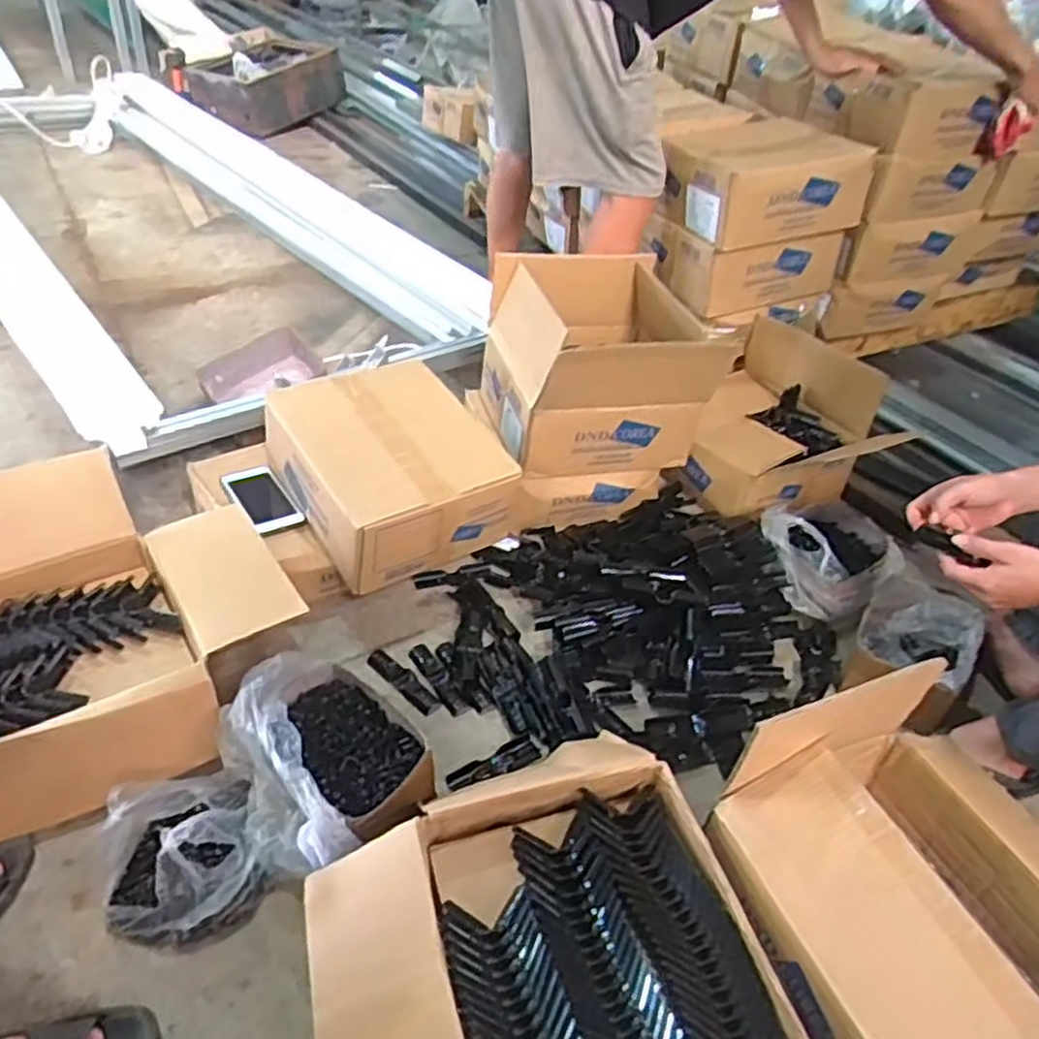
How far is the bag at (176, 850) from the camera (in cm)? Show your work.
Endpoints: (186, 779), (185, 952)
Actual size ≈ 18.7 cm
Apparent size = √((186 - 185)² + (952 - 779)²) = 173 px
Focal length ≈ 780 px
Depth = focal length × actual size / apparent size = 780 × 18.7 / 173 = 84.3 cm
